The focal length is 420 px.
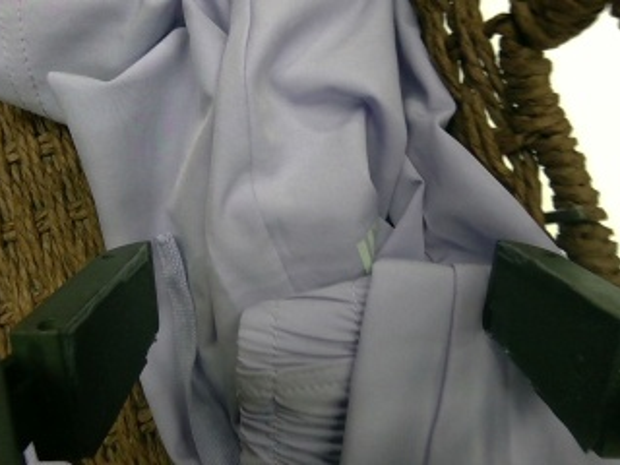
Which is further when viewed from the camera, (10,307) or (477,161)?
(10,307)

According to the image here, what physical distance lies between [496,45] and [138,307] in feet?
0.34

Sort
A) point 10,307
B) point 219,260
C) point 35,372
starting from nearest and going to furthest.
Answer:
point 35,372 → point 219,260 → point 10,307

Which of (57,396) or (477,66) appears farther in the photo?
(477,66)

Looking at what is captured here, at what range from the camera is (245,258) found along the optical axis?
91mm

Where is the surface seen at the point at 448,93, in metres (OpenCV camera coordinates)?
(0.034, -0.034, 0.105)

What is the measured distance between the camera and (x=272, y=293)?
92mm

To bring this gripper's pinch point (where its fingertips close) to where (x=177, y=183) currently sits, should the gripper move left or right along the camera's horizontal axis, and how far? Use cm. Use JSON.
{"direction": "left", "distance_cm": 3.6}

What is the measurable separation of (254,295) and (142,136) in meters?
0.05

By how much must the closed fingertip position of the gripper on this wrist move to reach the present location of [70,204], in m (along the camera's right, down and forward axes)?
(-0.085, -0.017, 0.025)

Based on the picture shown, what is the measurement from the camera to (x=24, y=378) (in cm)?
5.9

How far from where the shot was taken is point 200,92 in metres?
0.10

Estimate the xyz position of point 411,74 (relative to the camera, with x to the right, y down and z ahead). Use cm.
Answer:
(2.6, -4.1, 10.9)

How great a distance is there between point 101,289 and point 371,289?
52mm

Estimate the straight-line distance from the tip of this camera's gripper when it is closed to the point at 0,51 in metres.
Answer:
0.11

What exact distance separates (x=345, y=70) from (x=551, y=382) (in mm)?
74

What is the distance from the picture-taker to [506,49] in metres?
0.10

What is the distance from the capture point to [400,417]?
0.280 feet

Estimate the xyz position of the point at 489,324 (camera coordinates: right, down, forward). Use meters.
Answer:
(0.038, 0.020, 0.092)

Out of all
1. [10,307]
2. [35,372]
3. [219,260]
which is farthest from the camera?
[10,307]

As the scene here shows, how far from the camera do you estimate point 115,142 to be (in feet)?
0.33

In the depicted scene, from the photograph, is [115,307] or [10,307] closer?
[115,307]

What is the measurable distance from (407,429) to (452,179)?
55 mm

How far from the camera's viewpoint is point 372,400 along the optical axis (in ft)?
0.28

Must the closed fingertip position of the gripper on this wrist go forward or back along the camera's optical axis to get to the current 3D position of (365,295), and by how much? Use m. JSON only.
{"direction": "back", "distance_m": 0.023}

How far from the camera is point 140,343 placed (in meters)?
0.08

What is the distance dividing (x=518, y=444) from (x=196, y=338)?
0.08m
